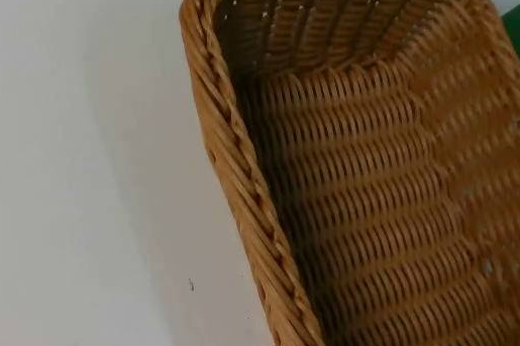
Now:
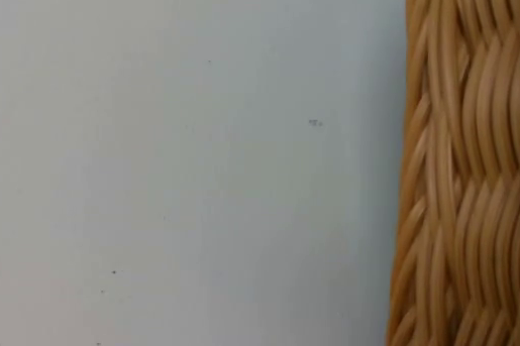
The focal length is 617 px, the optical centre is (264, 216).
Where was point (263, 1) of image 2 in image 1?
out of view
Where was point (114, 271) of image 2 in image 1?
out of view
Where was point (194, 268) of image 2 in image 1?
out of view
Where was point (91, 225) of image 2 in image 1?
out of view
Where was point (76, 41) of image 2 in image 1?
out of view
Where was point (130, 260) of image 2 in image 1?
out of view
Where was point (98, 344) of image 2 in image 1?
out of view
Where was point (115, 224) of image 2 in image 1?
out of view
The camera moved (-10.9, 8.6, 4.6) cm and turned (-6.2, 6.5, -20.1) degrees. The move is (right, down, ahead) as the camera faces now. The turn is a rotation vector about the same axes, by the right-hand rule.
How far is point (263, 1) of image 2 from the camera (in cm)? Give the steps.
Same point in image 1: out of view, so can't triangulate
Estimated depth: about 22.4 cm
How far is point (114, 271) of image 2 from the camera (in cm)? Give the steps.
Same point in image 1: out of view, so can't triangulate
Estimated depth: about 19.0 cm
